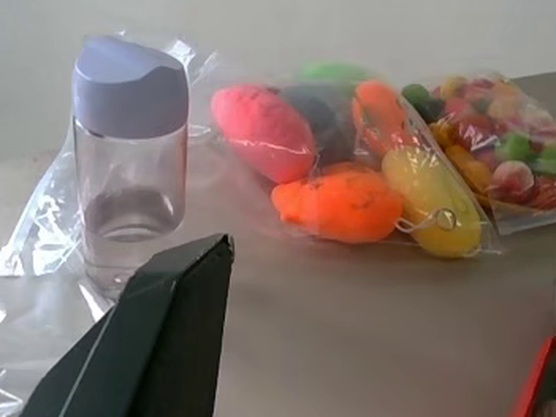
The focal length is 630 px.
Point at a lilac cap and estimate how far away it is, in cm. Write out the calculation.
Position in the image: (130, 89)
Opposite edges: (73, 87), (187, 87)
Apparent size = 187 - 73 = 114 px
True size ≈ 5.1 cm
Depth = focal length × true size / apparent size = 630 × 5.1 / 114 = 28.2 cm
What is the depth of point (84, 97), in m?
0.28
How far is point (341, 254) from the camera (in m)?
0.41
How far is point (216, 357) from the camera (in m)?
0.09
